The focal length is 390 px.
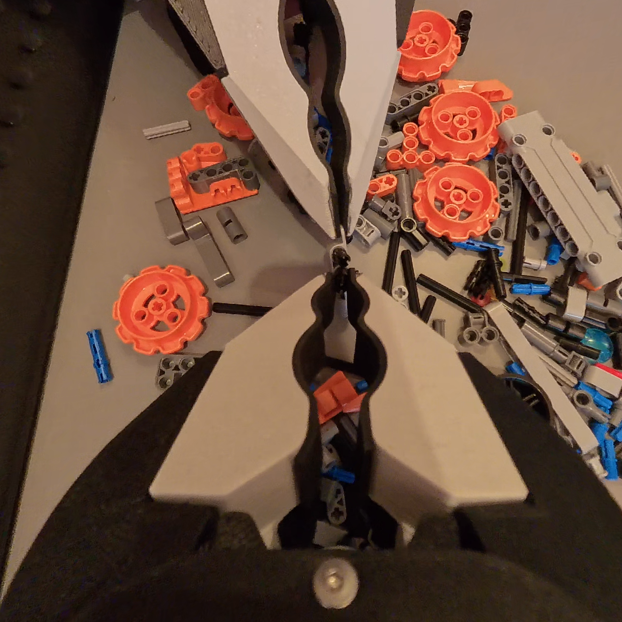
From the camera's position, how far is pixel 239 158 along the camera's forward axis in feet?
0.63

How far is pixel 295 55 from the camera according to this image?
215mm

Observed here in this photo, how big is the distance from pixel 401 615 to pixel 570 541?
0.096 ft

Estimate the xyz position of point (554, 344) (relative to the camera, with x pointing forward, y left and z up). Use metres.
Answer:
(0.159, -0.105, -0.014)

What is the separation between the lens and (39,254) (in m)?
0.18

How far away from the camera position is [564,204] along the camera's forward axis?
167mm

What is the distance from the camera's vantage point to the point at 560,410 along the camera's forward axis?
5.97 inches

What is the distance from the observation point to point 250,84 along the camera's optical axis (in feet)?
0.40

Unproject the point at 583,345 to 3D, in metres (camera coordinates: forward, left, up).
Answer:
(0.158, -0.117, -0.015)

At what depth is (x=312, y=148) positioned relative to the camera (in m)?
0.13

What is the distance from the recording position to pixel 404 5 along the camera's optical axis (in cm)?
12.3

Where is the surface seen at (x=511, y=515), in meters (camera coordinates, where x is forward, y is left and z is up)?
(0.059, -0.032, -0.032)

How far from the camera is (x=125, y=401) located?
0.17m
